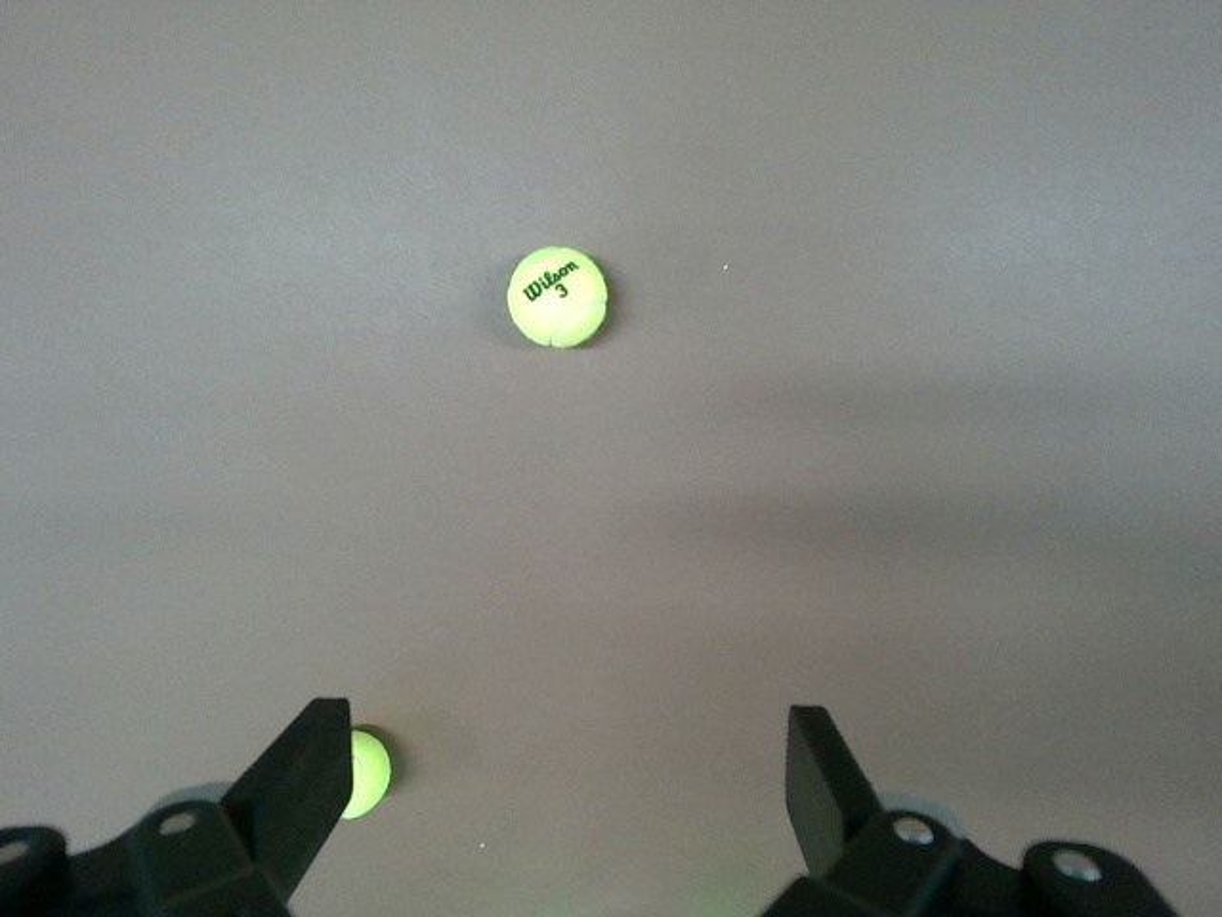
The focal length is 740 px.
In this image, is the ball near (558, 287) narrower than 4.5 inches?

Yes.

